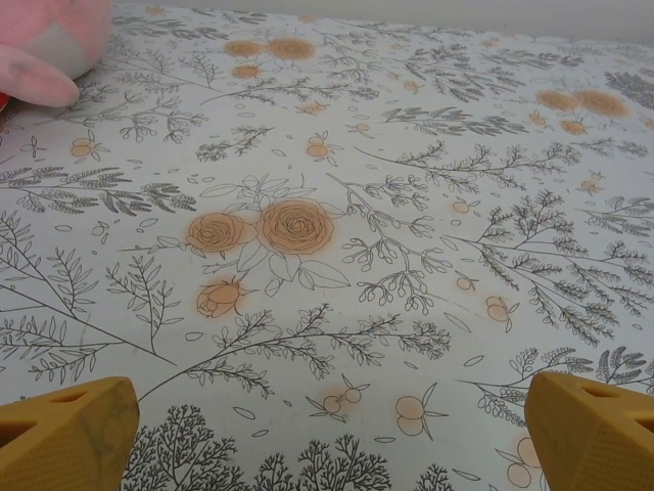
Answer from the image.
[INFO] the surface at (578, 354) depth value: 7.1 inches
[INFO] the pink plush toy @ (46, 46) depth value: 8.8 inches
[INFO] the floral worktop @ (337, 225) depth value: 8.5 inches
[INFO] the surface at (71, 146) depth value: 9.3 inches
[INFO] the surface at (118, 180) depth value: 8.7 inches
